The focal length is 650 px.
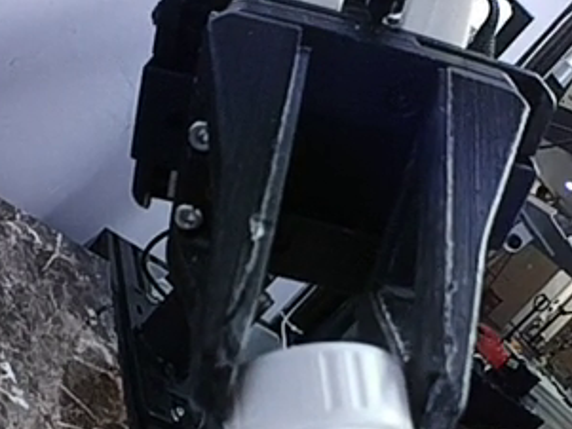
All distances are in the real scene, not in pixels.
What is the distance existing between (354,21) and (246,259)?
0.08 m

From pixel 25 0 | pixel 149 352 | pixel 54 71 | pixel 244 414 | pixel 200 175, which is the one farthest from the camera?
pixel 54 71

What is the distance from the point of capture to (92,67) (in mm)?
672

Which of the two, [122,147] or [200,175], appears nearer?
[200,175]

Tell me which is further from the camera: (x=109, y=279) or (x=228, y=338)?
(x=109, y=279)

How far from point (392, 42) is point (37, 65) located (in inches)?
23.58

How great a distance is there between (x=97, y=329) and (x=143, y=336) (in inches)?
1.69

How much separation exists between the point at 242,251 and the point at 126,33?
0.63 metres

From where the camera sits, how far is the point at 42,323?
1.696ft

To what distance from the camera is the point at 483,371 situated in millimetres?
3679

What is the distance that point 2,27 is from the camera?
24.55 inches

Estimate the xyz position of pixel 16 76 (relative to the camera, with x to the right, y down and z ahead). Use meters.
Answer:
(-0.288, -0.151, 0.651)

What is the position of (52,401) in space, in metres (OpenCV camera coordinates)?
(-0.173, 0.135, 0.445)

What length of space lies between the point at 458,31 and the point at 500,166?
5.3 cm

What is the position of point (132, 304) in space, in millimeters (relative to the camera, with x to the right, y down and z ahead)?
(-154, 89, 636)

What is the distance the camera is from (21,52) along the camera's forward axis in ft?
2.10

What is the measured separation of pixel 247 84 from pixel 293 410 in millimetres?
62

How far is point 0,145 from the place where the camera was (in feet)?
2.22

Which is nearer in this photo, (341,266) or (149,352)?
(341,266)

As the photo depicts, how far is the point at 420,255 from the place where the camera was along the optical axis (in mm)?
112

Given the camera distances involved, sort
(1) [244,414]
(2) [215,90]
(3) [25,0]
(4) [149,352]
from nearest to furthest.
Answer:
(1) [244,414] < (2) [215,90] < (4) [149,352] < (3) [25,0]

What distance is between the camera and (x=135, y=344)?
22.96 inches

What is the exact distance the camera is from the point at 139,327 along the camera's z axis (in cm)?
60.2
